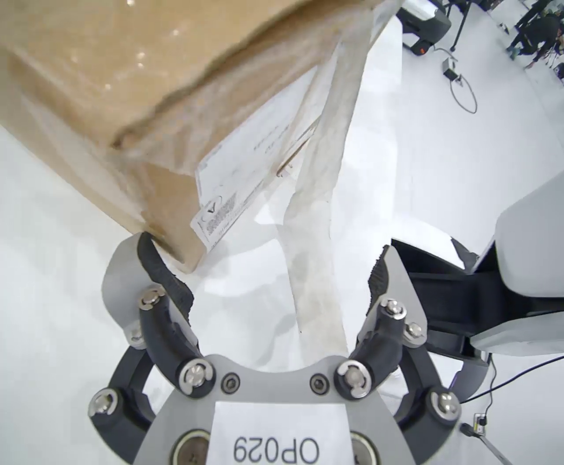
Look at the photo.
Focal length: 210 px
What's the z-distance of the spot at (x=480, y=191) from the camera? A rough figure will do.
It's roughly 5 ft from the lens.
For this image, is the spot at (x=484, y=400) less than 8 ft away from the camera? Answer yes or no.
yes
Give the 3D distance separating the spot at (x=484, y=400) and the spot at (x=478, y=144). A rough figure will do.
~6 ft
